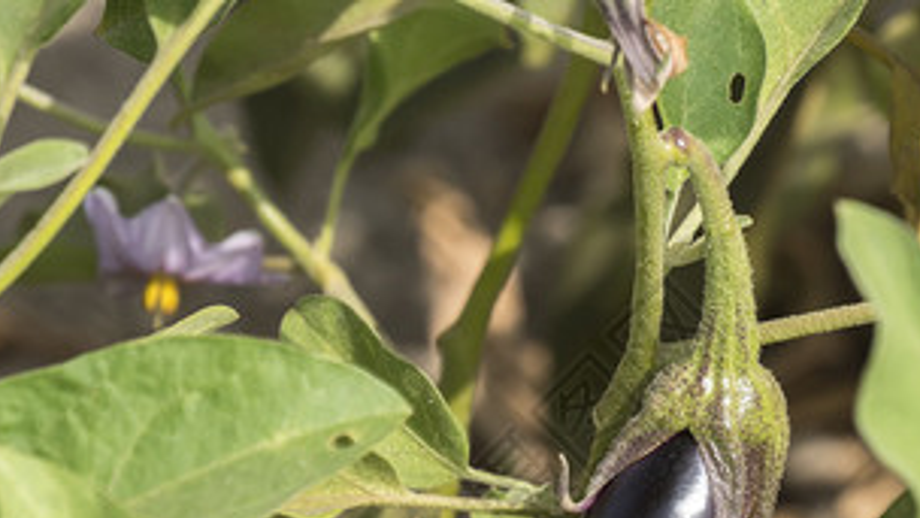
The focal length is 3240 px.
Q1. Which is farther out, the spiny green calyx or the green leaf at column 189, row 425?
A. the spiny green calyx
B. the green leaf
A1. A. the spiny green calyx

Q2. Need depth of the hairy stem at column 643, row 277 from the camera.
A. 1.395m
B. 0.796m
C. 0.454m
D. 0.259m
A2. B. 0.796m

